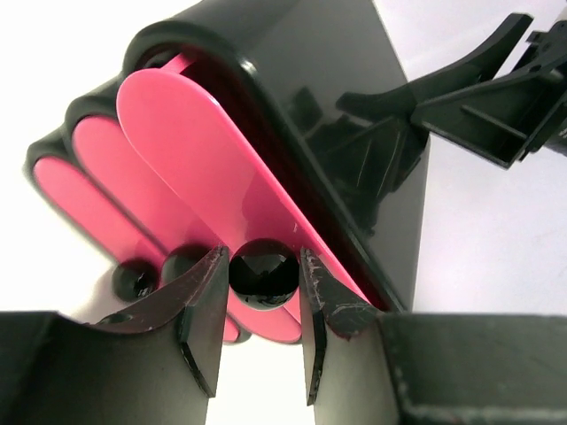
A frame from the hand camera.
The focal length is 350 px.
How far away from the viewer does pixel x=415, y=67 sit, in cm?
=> About 49.2 centimetres.
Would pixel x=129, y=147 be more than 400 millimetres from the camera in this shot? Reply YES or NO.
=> NO.
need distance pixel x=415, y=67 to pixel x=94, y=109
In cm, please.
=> About 46.8 centimetres.
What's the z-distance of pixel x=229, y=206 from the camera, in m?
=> About 0.151 metres.
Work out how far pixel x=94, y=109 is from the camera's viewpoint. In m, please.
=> About 0.153 metres.
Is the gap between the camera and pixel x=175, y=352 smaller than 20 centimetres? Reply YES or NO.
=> YES.
